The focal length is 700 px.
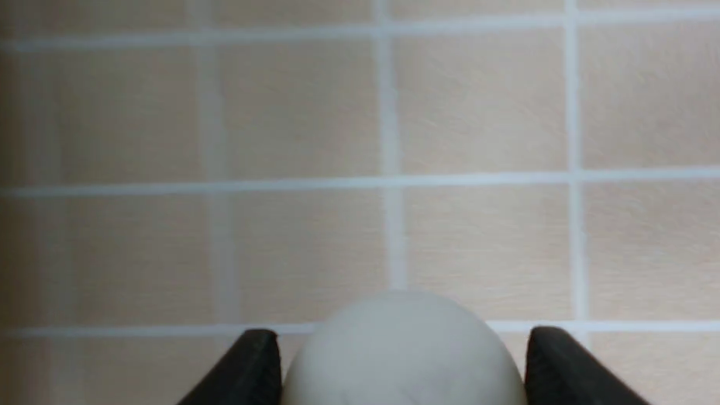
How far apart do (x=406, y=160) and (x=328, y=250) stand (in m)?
0.030

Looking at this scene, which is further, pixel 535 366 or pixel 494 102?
pixel 494 102

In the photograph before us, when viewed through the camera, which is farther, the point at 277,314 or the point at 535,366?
the point at 277,314

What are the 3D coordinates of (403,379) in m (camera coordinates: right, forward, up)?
(0.006, 0.101, -0.025)

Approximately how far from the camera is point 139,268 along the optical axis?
185 mm

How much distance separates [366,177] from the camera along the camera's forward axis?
17.6 centimetres

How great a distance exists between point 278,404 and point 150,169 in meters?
0.091

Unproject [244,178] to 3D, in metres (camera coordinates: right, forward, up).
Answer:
(-0.029, 0.180, 0.006)

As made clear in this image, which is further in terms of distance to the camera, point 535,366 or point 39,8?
point 39,8

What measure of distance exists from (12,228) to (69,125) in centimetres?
3.2

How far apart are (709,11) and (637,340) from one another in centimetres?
8.1

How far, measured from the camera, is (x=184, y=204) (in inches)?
7.17

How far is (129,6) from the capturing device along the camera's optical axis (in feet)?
0.582

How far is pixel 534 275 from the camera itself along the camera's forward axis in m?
0.175

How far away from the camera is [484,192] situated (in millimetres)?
174

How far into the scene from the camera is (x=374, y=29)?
17.2 centimetres

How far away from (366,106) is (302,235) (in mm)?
36

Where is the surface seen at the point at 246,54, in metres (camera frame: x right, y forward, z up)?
(-0.028, 0.176, 0.037)

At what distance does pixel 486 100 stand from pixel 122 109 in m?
0.092

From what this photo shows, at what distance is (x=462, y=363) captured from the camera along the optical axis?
104 millimetres

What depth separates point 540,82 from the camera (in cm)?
16.9
